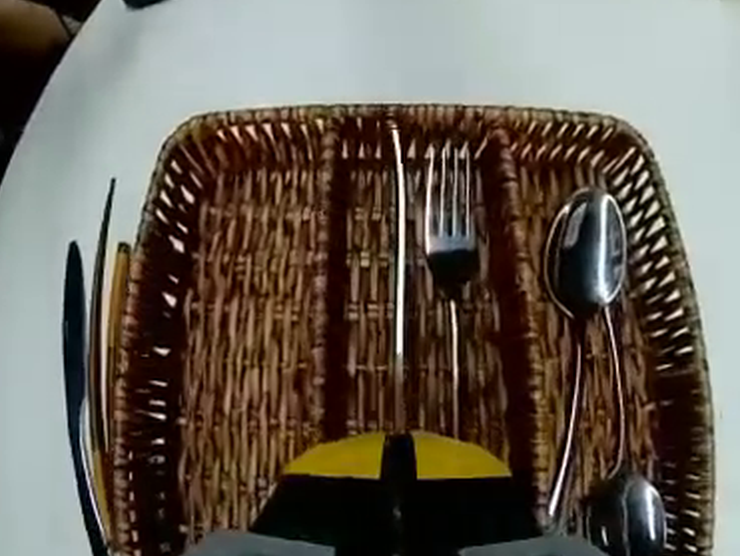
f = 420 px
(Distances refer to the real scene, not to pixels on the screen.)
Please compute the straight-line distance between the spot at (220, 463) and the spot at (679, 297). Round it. Roughly 23 centimetres in a straight line.
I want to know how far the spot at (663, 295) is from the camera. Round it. 17 centimetres from the camera.
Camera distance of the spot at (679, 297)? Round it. Maybe 16 centimetres.
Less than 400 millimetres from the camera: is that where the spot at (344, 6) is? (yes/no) yes
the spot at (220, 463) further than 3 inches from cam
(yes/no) yes
